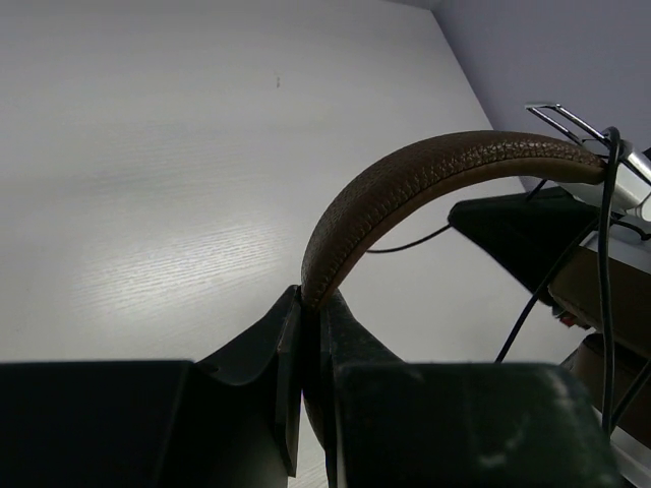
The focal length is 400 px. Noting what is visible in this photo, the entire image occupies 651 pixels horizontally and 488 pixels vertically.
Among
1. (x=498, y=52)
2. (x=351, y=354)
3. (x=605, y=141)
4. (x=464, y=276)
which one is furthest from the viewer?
(x=498, y=52)

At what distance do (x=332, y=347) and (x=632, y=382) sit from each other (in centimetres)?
13.9

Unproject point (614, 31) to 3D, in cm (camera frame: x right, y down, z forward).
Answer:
(43.6, -33.3, 59.9)

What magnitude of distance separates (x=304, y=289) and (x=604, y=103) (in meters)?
0.721

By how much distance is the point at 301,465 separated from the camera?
35.7 centimetres

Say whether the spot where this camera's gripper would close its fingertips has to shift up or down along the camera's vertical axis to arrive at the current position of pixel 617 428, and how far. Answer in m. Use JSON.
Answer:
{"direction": "down", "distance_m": 0.057}

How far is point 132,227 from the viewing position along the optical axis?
354mm

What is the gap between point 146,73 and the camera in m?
0.417

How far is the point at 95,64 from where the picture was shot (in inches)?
15.35

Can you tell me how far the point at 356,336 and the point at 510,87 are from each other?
0.791m

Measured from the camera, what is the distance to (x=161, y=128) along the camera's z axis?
402 millimetres

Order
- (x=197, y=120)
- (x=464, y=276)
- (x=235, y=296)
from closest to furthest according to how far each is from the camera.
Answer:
(x=235, y=296), (x=197, y=120), (x=464, y=276)

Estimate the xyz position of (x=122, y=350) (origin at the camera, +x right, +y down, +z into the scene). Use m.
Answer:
(-0.165, 0.081, 0.317)

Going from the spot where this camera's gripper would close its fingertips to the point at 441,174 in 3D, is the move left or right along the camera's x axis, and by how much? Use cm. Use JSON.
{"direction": "right", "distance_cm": 3.7}

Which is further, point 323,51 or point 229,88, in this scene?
point 323,51

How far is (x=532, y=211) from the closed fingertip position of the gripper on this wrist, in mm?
150

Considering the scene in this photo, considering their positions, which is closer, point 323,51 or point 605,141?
point 605,141

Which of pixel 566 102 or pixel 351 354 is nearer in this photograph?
pixel 351 354

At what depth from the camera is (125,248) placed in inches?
13.57

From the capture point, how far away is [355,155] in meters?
0.536

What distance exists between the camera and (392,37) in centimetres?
69.1

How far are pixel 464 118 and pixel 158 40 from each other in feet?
1.703

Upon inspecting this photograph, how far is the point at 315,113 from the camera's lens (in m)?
0.526

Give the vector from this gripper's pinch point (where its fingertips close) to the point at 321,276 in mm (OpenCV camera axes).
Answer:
(4, -9, -35)

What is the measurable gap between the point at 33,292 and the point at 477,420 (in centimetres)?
35.8

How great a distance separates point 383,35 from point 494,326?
513mm

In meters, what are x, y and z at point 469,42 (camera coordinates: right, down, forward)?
(0.277, -0.408, 0.775)
